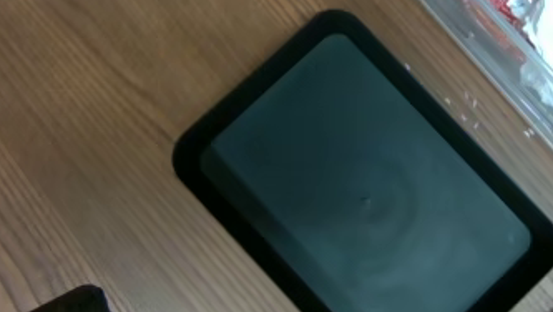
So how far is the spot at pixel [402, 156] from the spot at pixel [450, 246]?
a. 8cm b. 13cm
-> a
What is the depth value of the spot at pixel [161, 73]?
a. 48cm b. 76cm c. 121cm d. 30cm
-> a
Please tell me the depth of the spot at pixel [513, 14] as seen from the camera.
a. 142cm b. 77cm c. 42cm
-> c
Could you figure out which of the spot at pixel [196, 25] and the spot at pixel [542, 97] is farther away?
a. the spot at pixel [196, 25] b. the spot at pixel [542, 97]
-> a
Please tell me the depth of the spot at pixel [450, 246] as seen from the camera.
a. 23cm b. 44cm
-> b
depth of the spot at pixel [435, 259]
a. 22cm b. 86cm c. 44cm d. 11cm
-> c
